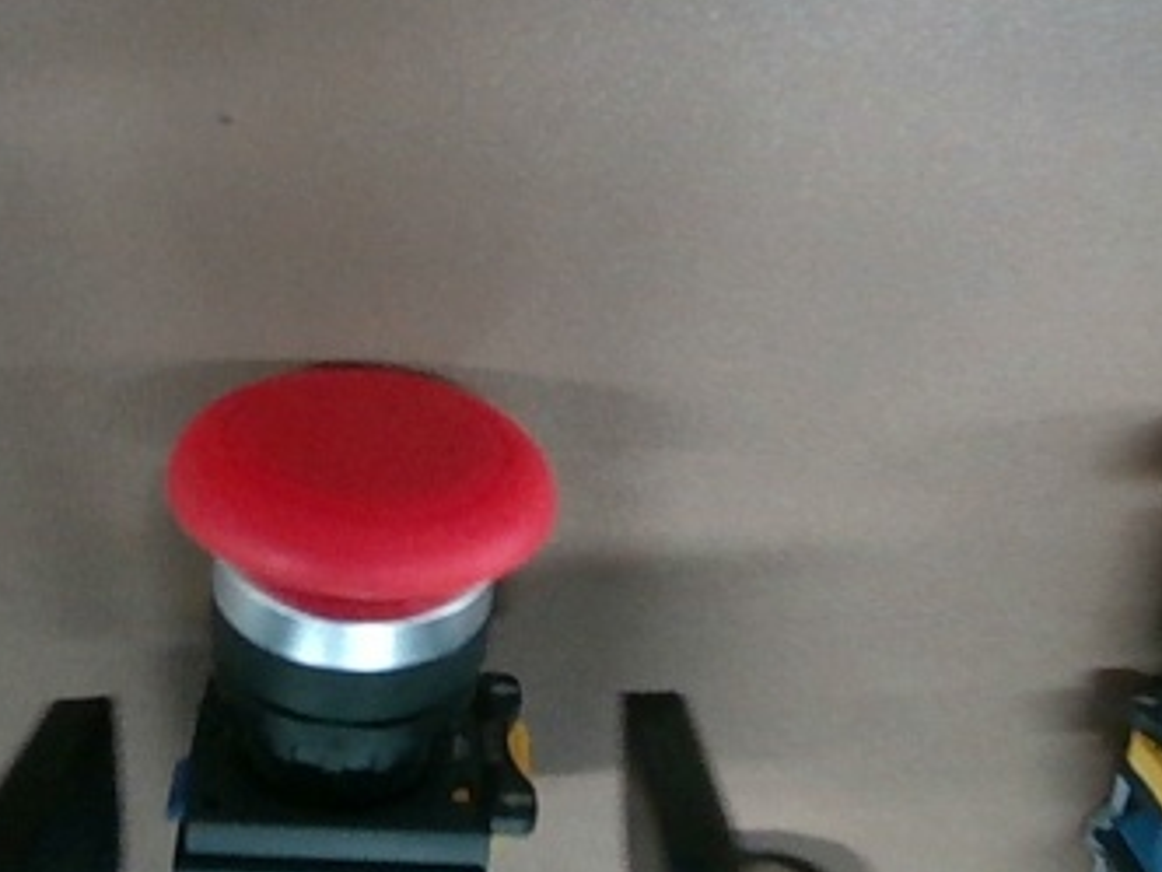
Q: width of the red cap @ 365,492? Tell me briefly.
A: I'd put it at 3.8cm.
